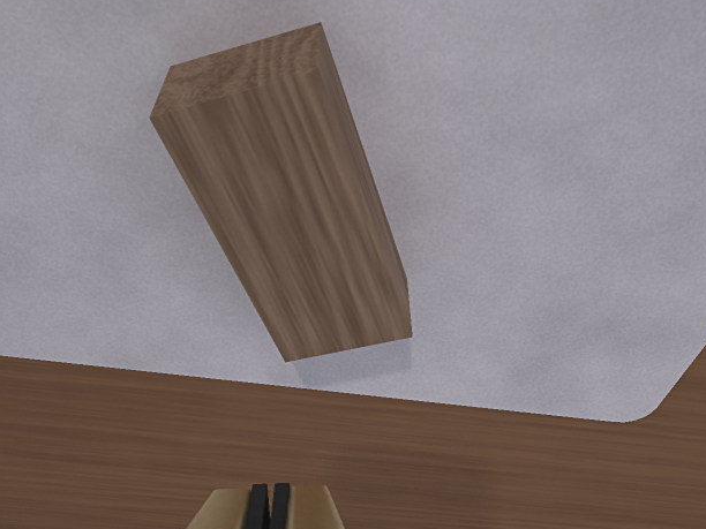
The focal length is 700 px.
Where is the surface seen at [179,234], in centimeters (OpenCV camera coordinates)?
(-3.7, -0.6, 15.1)

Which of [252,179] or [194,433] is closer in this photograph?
[252,179]

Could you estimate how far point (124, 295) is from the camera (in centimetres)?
16.4

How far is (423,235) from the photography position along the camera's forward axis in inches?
5.98

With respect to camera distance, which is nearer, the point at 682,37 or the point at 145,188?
the point at 682,37

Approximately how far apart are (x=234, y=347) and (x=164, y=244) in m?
0.036

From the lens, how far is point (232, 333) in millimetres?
173

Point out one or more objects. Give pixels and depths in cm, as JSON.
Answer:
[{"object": "block", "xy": [287, 191], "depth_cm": 12.2}]

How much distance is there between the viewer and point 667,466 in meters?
0.215

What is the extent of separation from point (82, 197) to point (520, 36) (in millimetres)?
92

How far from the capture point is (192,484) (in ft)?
0.723

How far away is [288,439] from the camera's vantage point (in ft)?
0.670

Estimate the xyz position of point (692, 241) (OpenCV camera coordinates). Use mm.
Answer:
(74, -5, 153)

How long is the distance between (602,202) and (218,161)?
8.0 centimetres

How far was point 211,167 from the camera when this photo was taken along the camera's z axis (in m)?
0.118

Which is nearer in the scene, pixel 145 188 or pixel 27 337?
pixel 145 188

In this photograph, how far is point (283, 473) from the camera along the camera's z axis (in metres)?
0.216
